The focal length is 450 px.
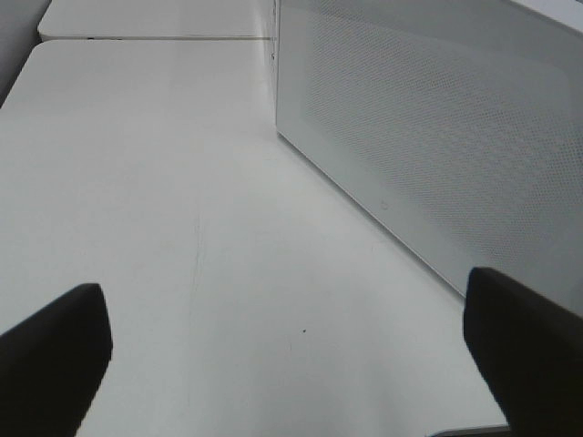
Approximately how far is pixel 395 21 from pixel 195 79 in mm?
358

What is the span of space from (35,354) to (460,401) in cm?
33.7

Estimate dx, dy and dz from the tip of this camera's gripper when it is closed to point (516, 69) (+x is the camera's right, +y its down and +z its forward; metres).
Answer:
(0.132, -0.107, 0.144)

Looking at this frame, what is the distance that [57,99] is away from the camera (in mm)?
571

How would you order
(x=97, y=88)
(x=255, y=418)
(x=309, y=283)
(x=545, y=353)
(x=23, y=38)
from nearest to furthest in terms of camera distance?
(x=545, y=353) → (x=255, y=418) → (x=309, y=283) → (x=97, y=88) → (x=23, y=38)

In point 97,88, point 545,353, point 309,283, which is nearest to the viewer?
point 545,353

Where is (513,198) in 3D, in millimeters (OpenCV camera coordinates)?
(151, 0, 306)

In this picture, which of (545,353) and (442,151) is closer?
(545,353)

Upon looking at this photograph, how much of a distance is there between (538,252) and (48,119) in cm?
53.2

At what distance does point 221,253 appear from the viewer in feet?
1.397

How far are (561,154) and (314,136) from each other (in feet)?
0.804

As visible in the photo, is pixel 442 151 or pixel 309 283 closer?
pixel 442 151

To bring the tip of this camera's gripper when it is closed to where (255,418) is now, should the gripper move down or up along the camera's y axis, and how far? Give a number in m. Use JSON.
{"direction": "down", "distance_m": 0.129}

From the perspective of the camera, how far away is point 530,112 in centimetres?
26.9

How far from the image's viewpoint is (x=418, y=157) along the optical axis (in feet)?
1.180

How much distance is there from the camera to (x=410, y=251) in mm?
437

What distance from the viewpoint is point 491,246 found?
34.1 cm

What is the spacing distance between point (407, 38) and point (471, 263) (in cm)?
18.4

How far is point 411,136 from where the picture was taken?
0.356 metres

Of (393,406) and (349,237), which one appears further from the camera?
(349,237)

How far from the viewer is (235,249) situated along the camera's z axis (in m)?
0.429

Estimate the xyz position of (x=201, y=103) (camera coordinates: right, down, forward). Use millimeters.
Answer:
(-113, -123, 578)

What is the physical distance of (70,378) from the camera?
0.101m

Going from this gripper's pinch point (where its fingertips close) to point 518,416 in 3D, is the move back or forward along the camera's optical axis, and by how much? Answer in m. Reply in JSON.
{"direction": "back", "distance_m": 0.021}

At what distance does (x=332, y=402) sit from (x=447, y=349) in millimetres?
107

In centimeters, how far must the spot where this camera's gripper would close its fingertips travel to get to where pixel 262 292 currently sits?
28.5

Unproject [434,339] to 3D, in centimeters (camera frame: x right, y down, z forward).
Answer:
(12.1, 11.7, 37.8)
